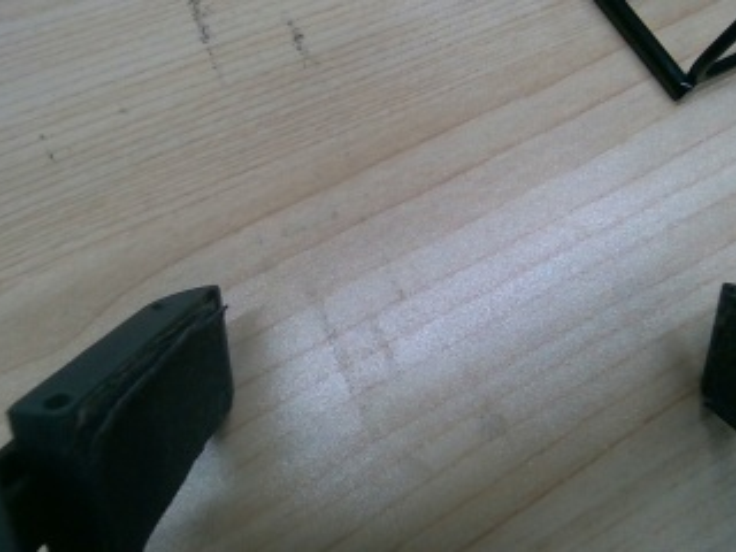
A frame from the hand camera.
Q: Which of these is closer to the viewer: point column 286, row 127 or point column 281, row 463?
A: Point column 281, row 463
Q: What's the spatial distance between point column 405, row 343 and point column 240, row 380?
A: 0.035 metres
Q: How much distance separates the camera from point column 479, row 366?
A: 0.100 metres
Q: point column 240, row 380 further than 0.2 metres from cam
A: No
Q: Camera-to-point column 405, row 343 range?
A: 0.103 metres
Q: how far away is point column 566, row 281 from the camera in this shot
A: 0.103 metres
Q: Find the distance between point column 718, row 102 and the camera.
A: 0.112 metres
